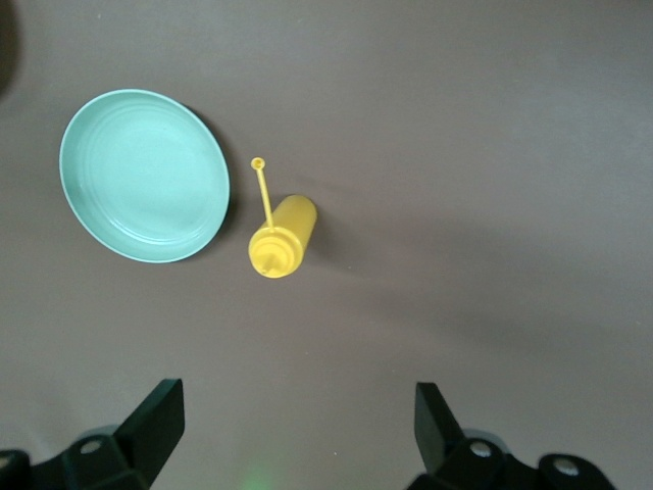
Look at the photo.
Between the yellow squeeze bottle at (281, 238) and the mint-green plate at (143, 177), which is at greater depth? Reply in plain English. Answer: the mint-green plate
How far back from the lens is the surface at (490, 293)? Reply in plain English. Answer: Roughly 0.490 meters.
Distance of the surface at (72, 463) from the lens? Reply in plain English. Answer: The surface at (72, 463) sits about 0.099 meters away.
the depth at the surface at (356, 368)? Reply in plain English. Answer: Approximately 0.538 meters.
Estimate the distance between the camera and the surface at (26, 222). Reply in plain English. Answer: The depth is 0.505 meters.
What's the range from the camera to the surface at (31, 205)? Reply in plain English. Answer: It's about 0.497 meters away.
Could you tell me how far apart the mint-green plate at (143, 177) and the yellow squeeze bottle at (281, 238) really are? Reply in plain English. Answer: My estimate is 0.240 meters.
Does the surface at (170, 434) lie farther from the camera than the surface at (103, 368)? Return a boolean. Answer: False
